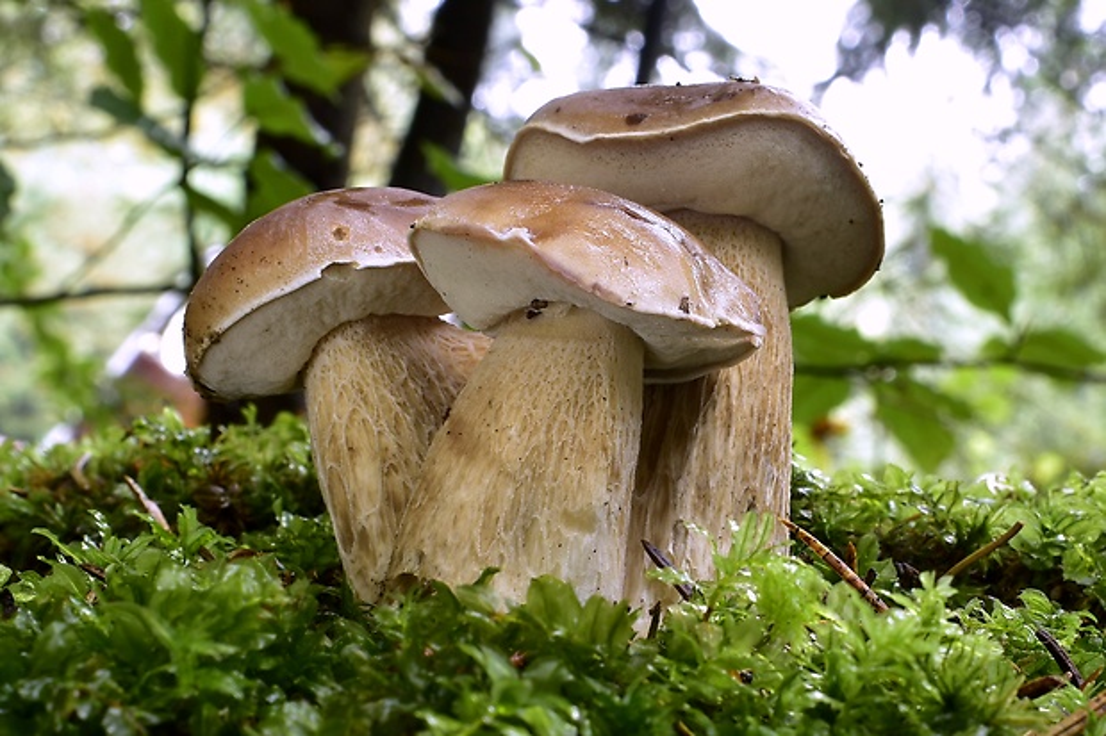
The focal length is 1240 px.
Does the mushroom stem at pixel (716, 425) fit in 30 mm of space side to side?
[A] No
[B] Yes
A

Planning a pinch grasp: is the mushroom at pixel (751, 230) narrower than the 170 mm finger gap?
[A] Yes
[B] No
A

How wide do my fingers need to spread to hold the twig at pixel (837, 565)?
3 mm

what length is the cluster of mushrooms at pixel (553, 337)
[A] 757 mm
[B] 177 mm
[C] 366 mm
B

